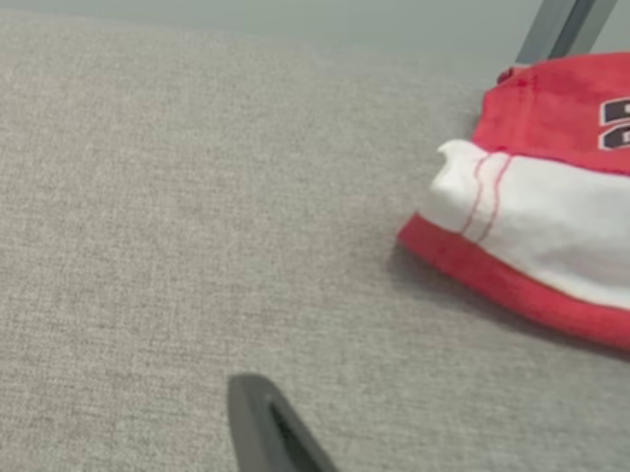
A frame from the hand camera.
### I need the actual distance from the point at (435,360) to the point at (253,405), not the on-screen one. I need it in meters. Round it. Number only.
0.10

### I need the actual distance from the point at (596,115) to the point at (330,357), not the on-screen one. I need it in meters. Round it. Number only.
0.14

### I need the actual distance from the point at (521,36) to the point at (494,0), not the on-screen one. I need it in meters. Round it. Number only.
0.05

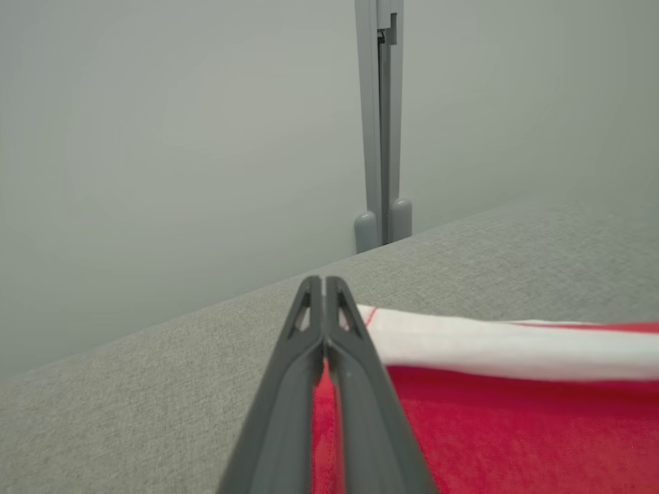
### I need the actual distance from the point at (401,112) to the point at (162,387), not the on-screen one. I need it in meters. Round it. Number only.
0.47

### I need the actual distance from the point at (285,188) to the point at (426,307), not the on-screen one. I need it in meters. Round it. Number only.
0.33

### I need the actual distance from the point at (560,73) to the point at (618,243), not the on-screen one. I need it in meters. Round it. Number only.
0.49

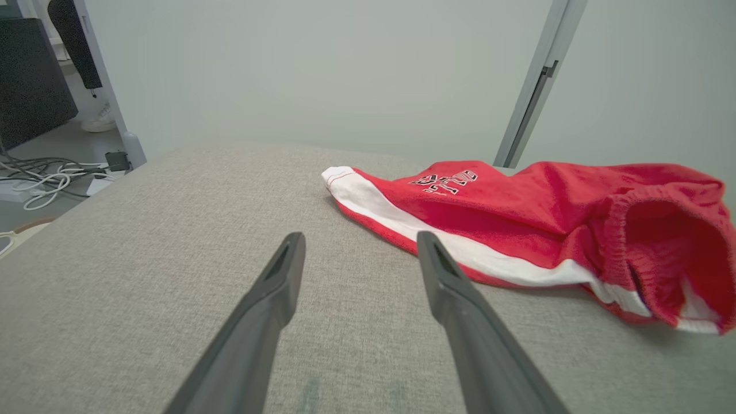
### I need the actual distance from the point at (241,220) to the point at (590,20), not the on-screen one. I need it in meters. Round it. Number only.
0.75

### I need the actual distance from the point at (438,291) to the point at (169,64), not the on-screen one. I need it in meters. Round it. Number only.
0.82

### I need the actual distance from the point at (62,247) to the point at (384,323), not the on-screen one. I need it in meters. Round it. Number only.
0.28

